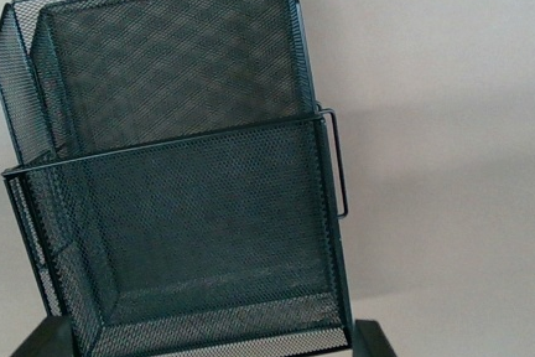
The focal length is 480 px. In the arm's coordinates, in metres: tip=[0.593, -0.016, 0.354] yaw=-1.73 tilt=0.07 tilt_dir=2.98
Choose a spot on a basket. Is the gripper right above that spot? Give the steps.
Basket: at (172, 185)
Where the gripper would land: (234, 149)
Offset right in the image: about -0.068 m
Offset up in the image: about -0.038 m
Image right, in the arm's axes = (cos(yaw), sin(yaw)) = (cos(-1.73), sin(-1.73)) = (-0.159, -0.987)
Image up, in the arm's axes = (-sin(yaw), cos(yaw)) = (0.987, -0.159)
Move = offset right * image right + offset up * image up = -0.068 * (-0.159, -0.987) + (-0.038) * (0.987, -0.159) = (-0.027, 0.073) m
Goal = tip + move = (0.593, -0.016) + (-0.027, 0.073) = (0.566, 0.057) m
Length of the move = sqrt((-0.027)^2 + 0.073^2) = 0.078 m
Lined up (within 0.02 m)? 0.078 >= 0.02, so no
